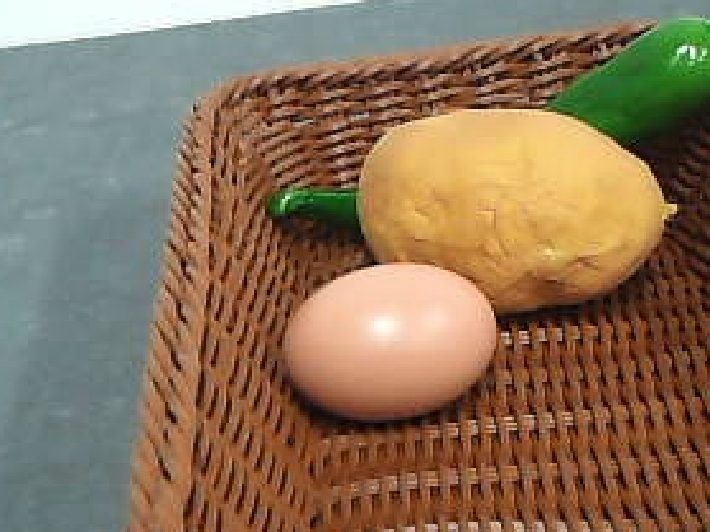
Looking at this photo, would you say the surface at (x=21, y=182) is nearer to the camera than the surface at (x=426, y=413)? no
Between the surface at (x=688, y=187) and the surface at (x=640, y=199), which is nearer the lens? surface at (x=640, y=199)
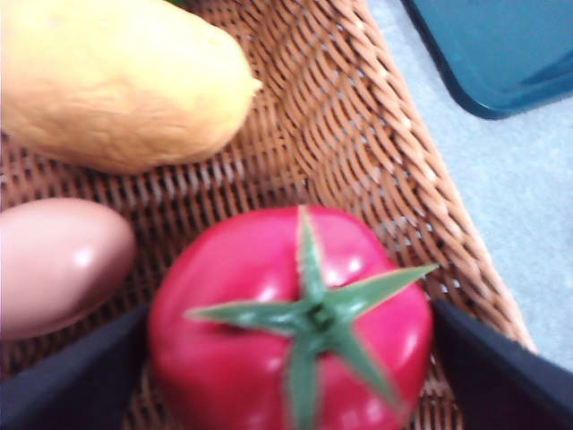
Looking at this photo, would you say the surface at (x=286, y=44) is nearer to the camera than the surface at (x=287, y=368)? no
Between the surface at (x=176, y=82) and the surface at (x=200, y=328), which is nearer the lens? surface at (x=200, y=328)
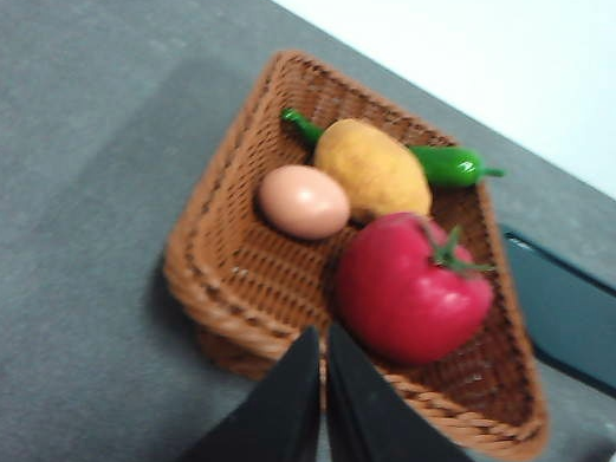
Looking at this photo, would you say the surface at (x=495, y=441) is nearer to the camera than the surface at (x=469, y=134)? yes
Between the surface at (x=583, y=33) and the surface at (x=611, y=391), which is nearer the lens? surface at (x=611, y=391)
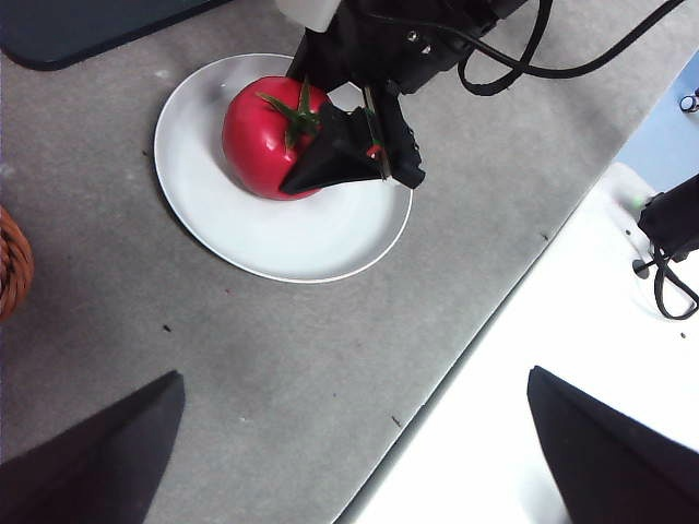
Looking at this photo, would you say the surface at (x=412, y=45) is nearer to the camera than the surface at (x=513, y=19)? yes
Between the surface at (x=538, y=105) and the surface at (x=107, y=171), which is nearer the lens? surface at (x=107, y=171)
